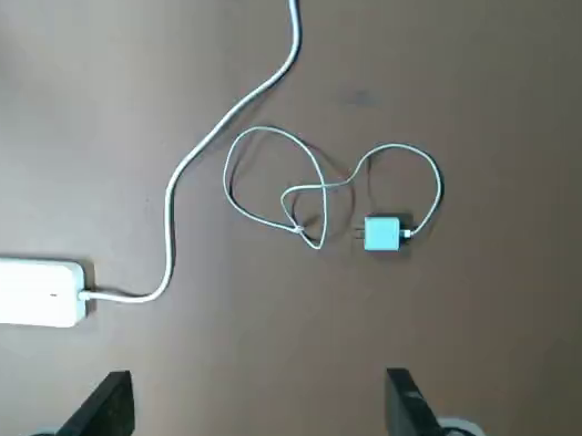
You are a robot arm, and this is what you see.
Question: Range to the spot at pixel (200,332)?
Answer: 61.9cm

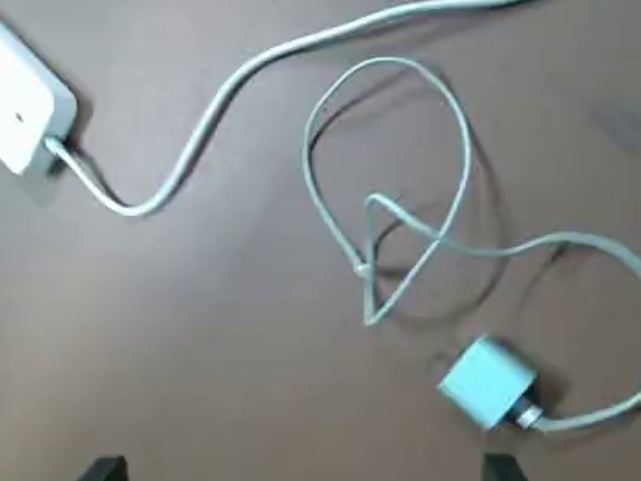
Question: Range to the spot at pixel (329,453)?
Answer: 45.5cm

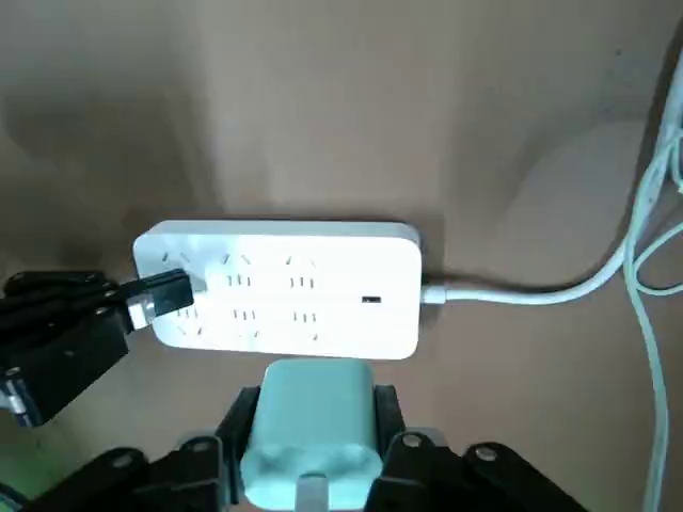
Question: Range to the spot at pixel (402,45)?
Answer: 22.3cm

